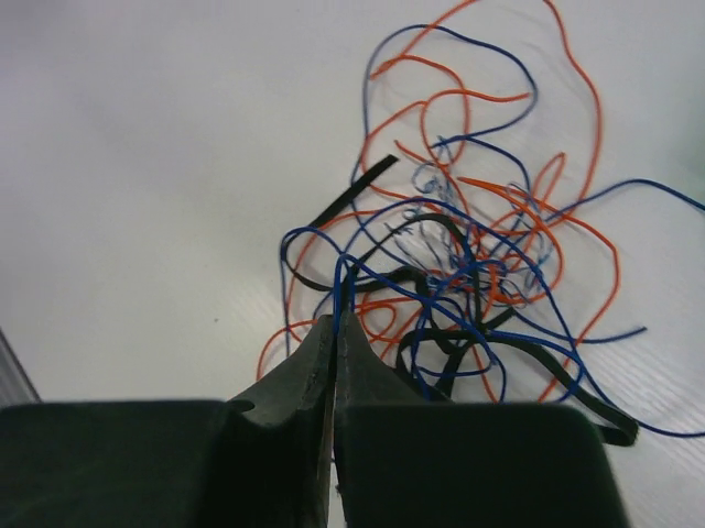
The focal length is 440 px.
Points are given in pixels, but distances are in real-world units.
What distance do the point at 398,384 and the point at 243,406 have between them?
3.0cm

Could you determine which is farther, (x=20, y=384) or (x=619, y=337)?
(x=20, y=384)

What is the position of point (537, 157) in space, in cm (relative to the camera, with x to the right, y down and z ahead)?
(9.3, -5.6, 22.0)

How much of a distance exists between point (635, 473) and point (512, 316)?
82mm

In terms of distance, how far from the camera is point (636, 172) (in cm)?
20.4

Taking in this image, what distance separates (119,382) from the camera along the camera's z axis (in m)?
0.282

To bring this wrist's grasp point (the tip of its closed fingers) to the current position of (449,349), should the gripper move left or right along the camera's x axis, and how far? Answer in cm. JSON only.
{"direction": "right", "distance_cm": 5.2}

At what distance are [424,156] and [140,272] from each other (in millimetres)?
201

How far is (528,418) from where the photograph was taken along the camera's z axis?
33mm

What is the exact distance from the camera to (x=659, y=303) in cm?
19.2

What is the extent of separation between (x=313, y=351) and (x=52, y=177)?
1.104 ft

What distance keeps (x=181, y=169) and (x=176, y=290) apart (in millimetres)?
83

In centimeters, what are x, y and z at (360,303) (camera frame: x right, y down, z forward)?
(0.3, 2.0, 23.7)

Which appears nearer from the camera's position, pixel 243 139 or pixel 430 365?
pixel 430 365

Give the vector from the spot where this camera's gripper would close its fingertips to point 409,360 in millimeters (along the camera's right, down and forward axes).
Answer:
(33, 28, 72)

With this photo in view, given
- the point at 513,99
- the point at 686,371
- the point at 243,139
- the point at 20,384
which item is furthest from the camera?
the point at 20,384

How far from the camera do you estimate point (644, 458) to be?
184mm

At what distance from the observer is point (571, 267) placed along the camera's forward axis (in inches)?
8.13

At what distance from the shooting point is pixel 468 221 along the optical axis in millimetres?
225

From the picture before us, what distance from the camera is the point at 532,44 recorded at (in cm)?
23.1

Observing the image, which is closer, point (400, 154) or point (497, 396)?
point (497, 396)

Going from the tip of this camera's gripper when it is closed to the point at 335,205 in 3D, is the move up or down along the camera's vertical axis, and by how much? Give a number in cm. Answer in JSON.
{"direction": "up", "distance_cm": 5.5}

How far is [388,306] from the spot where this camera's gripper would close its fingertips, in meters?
0.086

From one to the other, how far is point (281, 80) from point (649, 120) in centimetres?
20.9

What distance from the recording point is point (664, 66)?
0.683ft

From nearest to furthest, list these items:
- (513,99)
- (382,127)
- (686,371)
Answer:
(686,371) < (513,99) < (382,127)

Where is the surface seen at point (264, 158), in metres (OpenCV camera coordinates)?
(-0.057, -0.068, 0.274)
